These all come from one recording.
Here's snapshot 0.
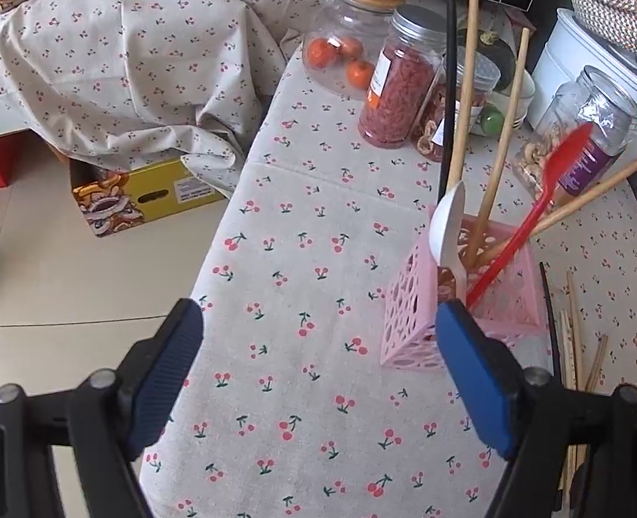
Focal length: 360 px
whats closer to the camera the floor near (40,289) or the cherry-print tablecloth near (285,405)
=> cherry-print tablecloth
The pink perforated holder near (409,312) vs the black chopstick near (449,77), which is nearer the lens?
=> black chopstick
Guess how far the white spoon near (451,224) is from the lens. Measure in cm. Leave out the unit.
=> 17.6
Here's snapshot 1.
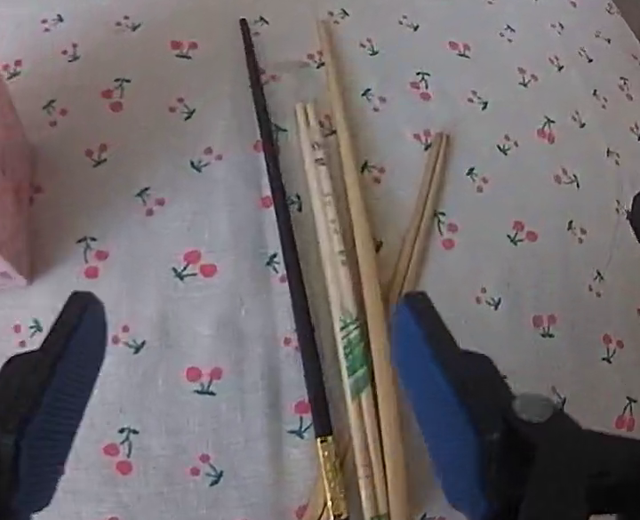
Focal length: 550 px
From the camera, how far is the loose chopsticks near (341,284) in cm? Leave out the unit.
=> 21.5
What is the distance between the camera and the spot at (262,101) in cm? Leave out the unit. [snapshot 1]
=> 23.8
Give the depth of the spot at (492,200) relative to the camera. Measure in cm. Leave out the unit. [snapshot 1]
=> 25.1
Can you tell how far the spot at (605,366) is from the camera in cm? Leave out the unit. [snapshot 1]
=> 23.5
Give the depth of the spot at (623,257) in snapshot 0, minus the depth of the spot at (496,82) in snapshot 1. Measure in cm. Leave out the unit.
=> 7.9
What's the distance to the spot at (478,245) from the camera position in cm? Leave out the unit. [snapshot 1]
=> 24.2
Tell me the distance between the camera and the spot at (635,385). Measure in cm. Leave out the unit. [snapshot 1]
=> 23.5
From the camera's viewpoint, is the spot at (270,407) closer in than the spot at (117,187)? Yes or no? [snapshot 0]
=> yes
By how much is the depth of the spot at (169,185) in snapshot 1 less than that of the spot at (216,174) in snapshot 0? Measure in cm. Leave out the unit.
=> 34.7
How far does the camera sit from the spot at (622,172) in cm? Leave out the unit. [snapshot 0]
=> 15.3
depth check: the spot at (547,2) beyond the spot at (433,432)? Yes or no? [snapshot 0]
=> yes
